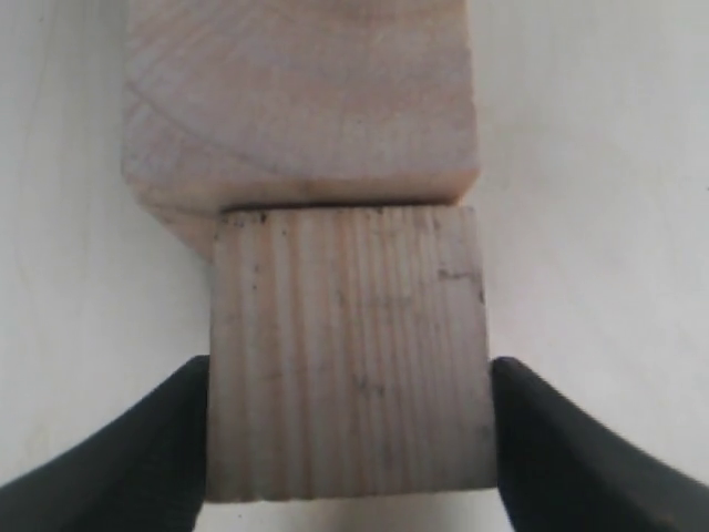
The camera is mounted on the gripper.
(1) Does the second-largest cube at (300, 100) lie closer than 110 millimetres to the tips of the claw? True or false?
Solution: true
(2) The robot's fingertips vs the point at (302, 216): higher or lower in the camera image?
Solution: lower
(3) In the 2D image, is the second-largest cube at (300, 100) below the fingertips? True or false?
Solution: false
